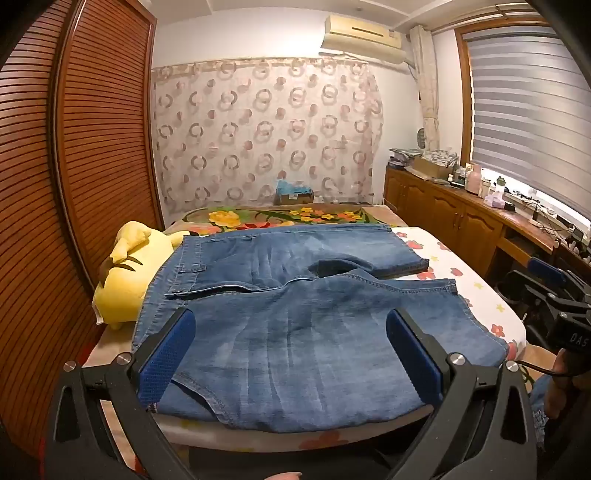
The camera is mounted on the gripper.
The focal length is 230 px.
the bed near x=461, y=280 vs the pants near x=295, y=332 depth delta = 9.8 centimeters
viewer distance to the yellow plush toy near x=125, y=273 = 49.1 centimeters
camera depth of the spot at x=454, y=219 = 134.2 centimeters
closer one (the spot at x=139, y=376, the spot at x=385, y=395) = The spot at x=139, y=376
